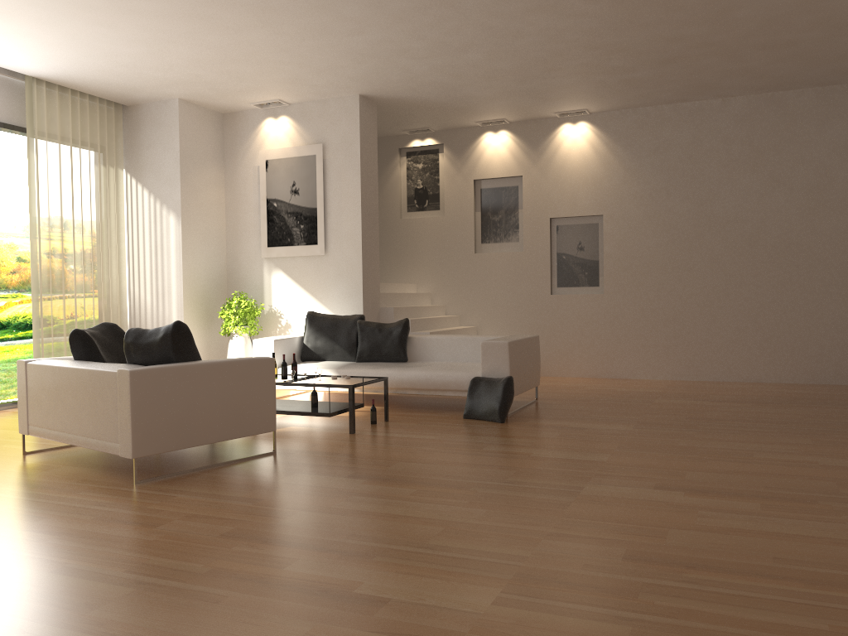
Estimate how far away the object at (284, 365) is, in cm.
697.4
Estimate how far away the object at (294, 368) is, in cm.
703.8
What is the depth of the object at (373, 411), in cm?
690.7
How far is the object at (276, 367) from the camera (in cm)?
701.2
